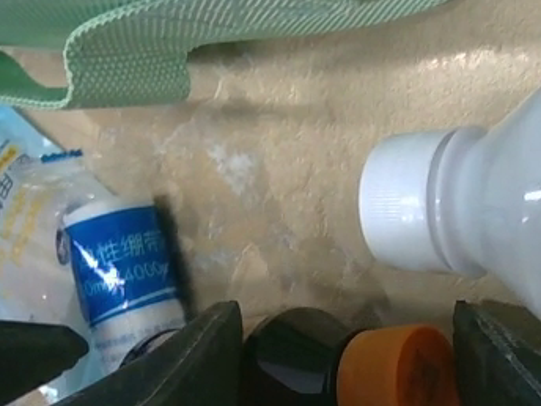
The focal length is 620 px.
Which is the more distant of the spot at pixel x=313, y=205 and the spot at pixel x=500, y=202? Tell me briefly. Looks like the spot at pixel x=313, y=205.
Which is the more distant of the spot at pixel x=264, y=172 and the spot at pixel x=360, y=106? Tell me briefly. Looks like the spot at pixel x=264, y=172.
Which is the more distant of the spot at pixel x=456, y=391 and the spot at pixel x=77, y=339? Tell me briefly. Looks like the spot at pixel x=77, y=339.
